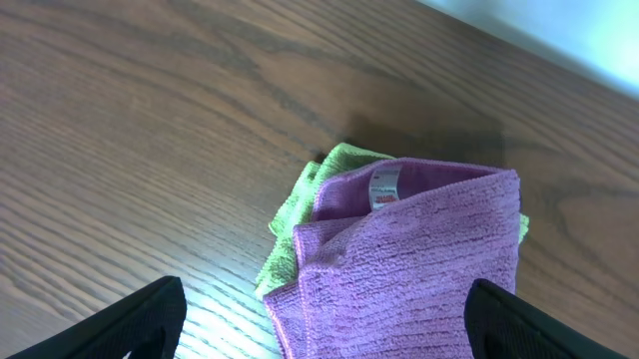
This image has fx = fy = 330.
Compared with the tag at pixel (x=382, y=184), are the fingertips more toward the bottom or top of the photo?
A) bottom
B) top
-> A
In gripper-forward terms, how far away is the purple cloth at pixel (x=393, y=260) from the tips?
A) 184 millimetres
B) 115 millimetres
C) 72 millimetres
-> C
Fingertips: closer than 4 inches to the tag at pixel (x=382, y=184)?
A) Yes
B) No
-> B
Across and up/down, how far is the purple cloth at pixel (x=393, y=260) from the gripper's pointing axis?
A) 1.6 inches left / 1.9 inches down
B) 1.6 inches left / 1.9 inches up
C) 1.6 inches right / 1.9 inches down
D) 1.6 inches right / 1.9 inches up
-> C
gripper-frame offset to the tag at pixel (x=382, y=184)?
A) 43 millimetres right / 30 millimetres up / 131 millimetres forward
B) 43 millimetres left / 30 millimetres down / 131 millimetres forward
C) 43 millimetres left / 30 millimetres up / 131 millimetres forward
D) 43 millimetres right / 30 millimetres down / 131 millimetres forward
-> D
